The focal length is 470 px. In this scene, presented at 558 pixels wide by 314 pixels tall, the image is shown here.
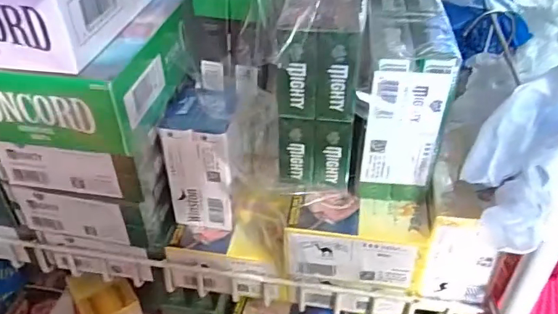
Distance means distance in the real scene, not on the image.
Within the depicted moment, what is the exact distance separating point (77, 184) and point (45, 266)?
0.11 m

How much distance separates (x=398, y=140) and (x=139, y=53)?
0.510 feet

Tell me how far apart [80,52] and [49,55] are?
14mm

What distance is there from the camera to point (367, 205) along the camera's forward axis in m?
0.30

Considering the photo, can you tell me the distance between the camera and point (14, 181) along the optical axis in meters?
0.31

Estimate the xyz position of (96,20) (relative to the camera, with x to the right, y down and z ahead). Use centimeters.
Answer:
(-9.7, -7.3, 25.3)

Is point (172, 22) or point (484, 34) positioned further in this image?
point (484, 34)

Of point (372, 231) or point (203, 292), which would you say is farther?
point (203, 292)

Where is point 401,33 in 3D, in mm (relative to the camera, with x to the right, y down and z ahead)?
(69, -70, 268)

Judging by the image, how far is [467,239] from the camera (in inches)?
11.19

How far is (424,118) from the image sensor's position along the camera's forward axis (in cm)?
26.5

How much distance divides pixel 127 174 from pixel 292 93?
0.368ft

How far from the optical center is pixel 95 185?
0.989 feet

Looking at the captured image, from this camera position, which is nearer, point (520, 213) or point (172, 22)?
point (520, 213)

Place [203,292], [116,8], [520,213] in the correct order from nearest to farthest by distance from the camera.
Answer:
[520,213] → [116,8] → [203,292]

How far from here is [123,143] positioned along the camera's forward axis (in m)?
0.26

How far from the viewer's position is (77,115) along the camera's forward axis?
0.25 metres

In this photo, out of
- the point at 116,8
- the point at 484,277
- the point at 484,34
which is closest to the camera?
the point at 116,8

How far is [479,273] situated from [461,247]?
0.03 metres

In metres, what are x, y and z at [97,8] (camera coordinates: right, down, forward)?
(-0.096, -0.078, 0.253)

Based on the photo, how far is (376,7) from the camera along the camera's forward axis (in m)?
0.30

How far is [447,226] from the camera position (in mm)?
286

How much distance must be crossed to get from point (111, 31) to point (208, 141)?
8.5cm
